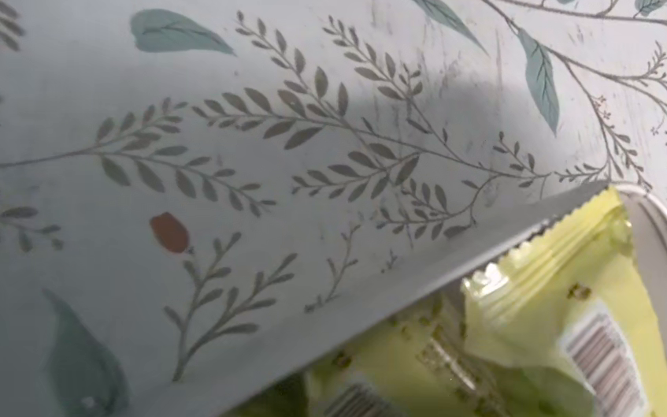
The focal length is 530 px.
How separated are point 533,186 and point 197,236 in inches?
4.33

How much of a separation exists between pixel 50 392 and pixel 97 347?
0.011m

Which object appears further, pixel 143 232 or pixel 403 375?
pixel 143 232

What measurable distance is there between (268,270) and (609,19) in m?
0.180

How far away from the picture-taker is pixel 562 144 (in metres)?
0.190

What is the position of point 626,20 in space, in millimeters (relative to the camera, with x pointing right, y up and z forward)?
(134, 82, 218)

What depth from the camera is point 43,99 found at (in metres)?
0.141

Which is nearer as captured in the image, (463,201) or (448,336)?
(448,336)

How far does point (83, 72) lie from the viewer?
5.66 inches

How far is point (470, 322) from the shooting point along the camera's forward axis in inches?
3.87

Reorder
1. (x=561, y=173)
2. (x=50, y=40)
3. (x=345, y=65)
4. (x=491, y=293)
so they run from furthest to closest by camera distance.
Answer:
(x=561, y=173) > (x=345, y=65) > (x=50, y=40) > (x=491, y=293)

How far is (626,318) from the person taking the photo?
0.100 m

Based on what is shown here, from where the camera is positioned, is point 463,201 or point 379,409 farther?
point 463,201

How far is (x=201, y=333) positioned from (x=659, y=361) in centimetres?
10.6

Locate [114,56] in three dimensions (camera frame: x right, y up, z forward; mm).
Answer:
(-50, 35, 147)

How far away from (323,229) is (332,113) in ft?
0.107

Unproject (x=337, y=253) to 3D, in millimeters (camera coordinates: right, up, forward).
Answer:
(3, -12, 154)

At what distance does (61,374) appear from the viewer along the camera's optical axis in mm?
131

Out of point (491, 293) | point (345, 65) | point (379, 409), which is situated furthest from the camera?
point (345, 65)

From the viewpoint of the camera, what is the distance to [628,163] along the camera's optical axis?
20.1 cm

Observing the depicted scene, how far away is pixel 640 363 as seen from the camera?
0.100 m

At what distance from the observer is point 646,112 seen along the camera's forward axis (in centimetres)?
21.1
